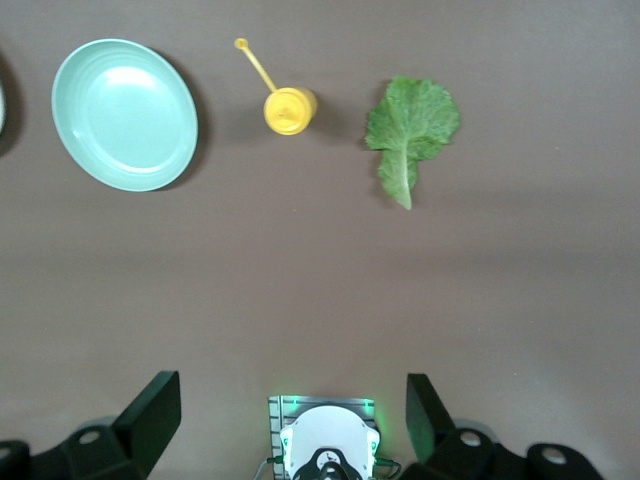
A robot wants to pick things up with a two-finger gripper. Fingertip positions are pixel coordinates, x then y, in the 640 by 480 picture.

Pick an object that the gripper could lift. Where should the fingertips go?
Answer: [[277, 78], [300, 141]]

